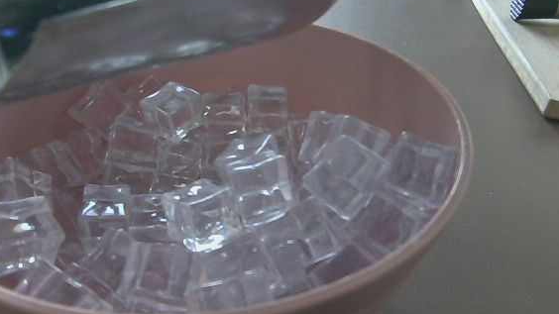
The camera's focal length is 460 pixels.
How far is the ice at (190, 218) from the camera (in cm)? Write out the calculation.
Physical size ≈ 2.5 cm
Edges: (168, 225), (231, 207)
Size in the image = √((231 − 168)² + (225 − 207)²) = 66 px
Depth = focal length × physical size ÷ size in the image = 460 × 2.5 ÷ 66 = 17.4 cm
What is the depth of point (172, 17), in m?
0.12
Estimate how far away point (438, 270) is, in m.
0.24
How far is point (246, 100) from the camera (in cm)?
25.9
